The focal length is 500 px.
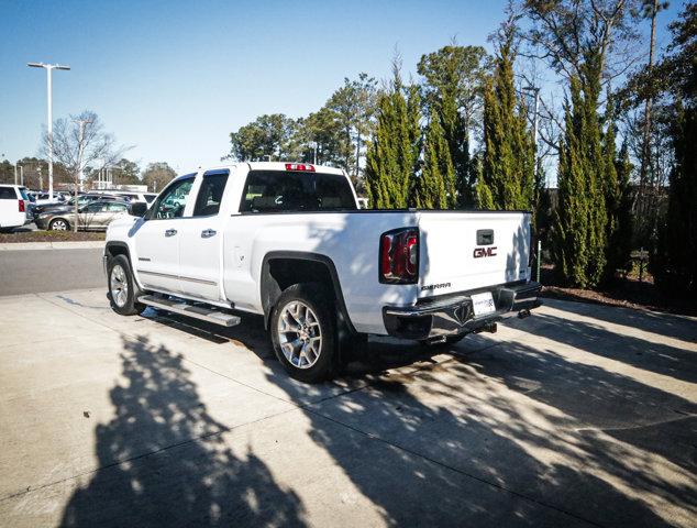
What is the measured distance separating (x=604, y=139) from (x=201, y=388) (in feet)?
31.0

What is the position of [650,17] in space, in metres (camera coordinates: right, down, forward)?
(14.30, -11.70, 23.66)

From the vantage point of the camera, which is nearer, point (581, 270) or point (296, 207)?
point (296, 207)

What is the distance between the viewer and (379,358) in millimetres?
5527

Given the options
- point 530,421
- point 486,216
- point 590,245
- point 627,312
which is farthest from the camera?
point 590,245

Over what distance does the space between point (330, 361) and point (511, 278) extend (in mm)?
2050

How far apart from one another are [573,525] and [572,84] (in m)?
9.78

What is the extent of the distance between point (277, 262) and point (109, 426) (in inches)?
78.9

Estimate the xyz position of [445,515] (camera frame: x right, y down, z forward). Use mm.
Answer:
(508, 1310, 2604)

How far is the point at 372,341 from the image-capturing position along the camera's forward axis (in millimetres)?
6352

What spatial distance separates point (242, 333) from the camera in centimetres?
647

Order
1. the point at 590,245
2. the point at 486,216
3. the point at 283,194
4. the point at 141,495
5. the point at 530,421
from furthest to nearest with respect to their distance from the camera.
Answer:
the point at 590,245, the point at 283,194, the point at 486,216, the point at 530,421, the point at 141,495

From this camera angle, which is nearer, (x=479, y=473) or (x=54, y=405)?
(x=479, y=473)

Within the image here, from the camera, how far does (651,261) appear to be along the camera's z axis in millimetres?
9234

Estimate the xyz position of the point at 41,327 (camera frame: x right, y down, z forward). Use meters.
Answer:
(-4.05, 0.83, 6.57)

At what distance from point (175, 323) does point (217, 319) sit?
2.07 meters

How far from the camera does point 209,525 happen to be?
8.19ft

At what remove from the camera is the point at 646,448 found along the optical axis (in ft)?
11.2

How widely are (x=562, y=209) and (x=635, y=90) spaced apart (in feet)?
33.8

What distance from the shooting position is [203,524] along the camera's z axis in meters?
2.51

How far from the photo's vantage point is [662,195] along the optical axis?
19.0 meters

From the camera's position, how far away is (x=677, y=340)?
638cm

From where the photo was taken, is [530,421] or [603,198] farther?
[603,198]
